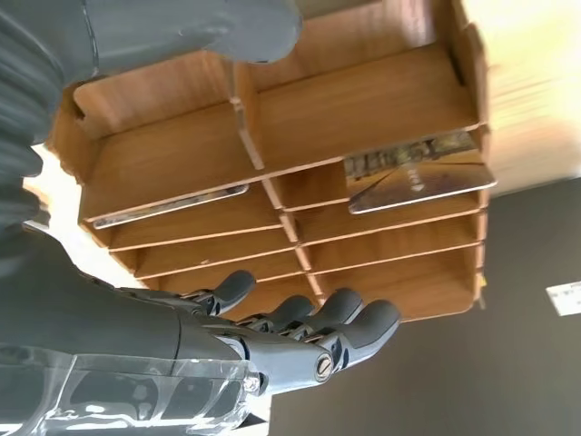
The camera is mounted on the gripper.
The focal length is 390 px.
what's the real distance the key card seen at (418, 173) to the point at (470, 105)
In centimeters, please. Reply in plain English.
The distance of the key card seen at (418, 173) from the point at (470, 105) is about 4.3 centimeters.
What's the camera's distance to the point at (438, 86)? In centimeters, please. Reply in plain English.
The depth of the point at (438, 86) is 18.3 centimeters.
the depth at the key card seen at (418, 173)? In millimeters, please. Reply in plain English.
The z-distance from the camera to the key card seen at (418, 173) is 158 millimeters.
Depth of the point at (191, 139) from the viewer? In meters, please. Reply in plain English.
The z-distance from the camera to the point at (191, 139) is 0.220 meters.
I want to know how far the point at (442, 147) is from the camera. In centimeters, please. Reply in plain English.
The camera is separated from the point at (442, 147) by 16.3 centimeters.
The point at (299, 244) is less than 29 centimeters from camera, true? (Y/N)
Y.
